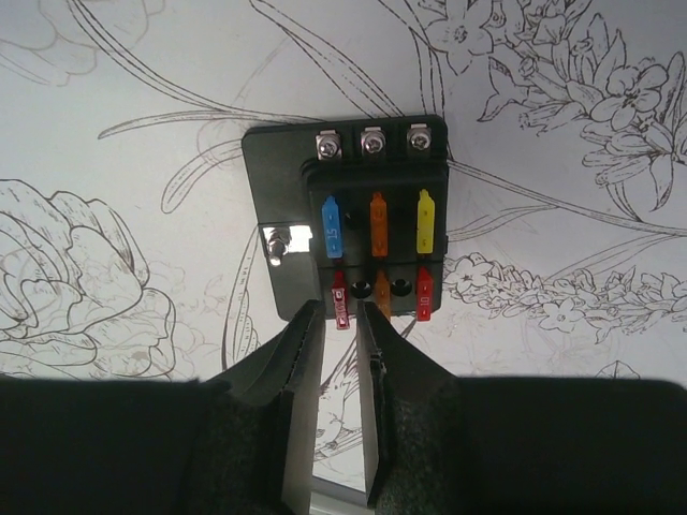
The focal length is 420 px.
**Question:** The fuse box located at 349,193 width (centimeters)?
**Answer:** Roughly 7.1 cm.

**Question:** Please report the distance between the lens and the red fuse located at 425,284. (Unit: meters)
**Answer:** The depth is 0.154 m.

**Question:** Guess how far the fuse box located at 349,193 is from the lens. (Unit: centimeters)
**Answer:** Depth: 13.9 cm.

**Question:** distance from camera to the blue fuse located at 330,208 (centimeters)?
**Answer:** The blue fuse located at 330,208 sits about 13.8 cm away.

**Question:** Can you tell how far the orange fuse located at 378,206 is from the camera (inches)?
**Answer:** About 5.4 in.

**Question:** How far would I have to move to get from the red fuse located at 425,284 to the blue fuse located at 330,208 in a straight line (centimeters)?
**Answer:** About 4.6 cm apart.

